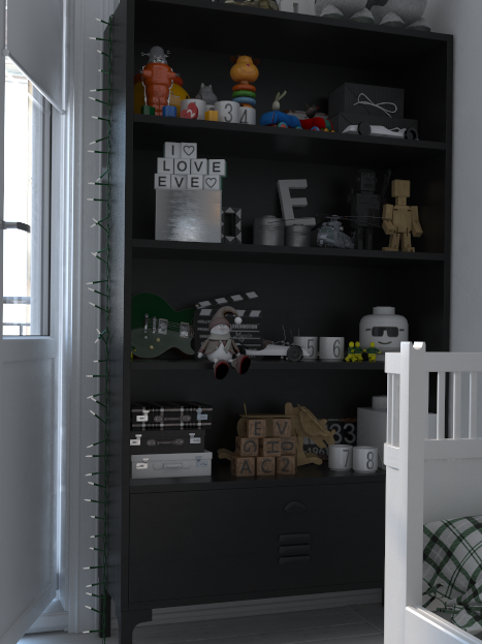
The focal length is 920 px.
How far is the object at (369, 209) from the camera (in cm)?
267.2
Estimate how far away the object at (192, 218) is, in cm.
239.7
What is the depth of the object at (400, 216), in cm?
263.9
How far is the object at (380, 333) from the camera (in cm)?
264.7
